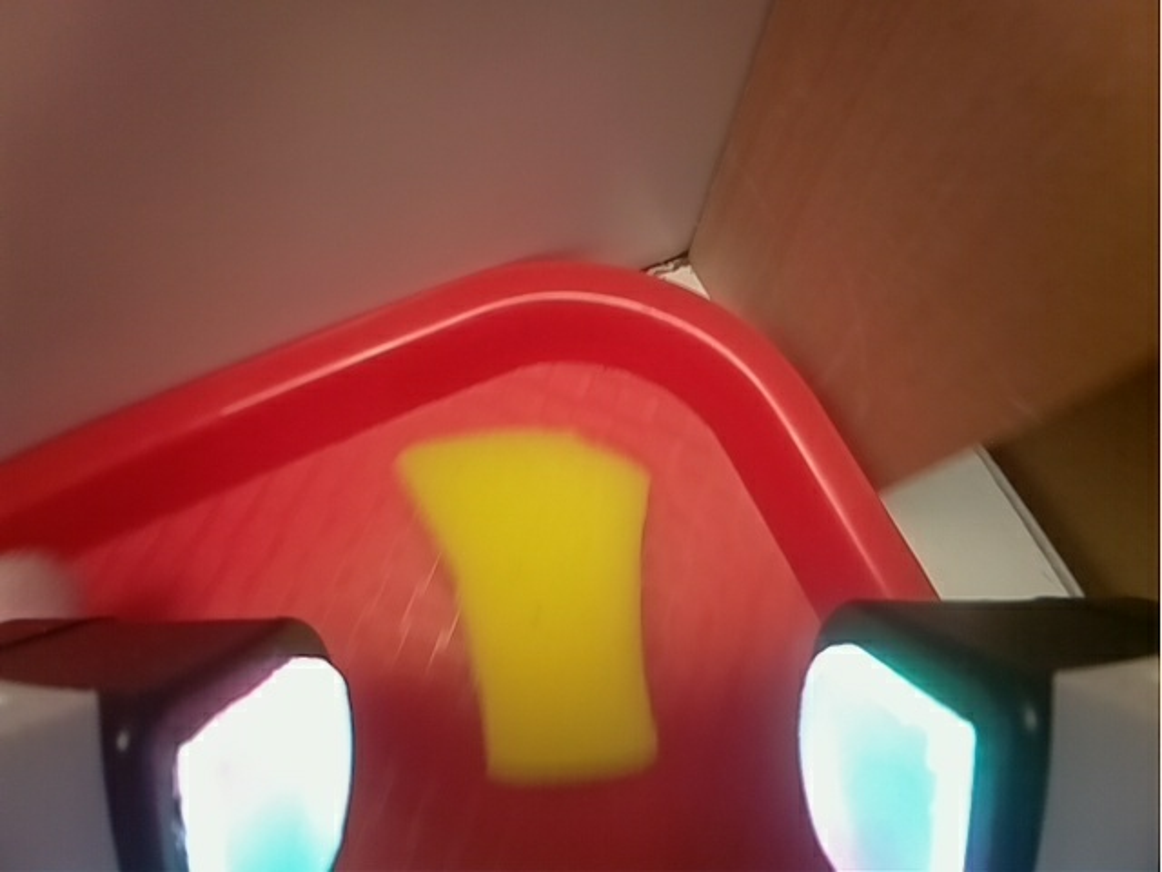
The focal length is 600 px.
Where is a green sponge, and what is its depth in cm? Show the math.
Location: (536, 609)
Edges: (521, 432), (533, 782)
Apparent size = sqrt((533 - 521)^2 + (782 - 432)^2) = 350 px
Actual size ≈ 7.1 cm
Distance = focal length * actual size / apparent size = 600 * 7.1 / 350 = 12.2 cm
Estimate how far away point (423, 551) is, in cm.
12.6
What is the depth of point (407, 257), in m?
0.126
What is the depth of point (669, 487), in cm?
13.2
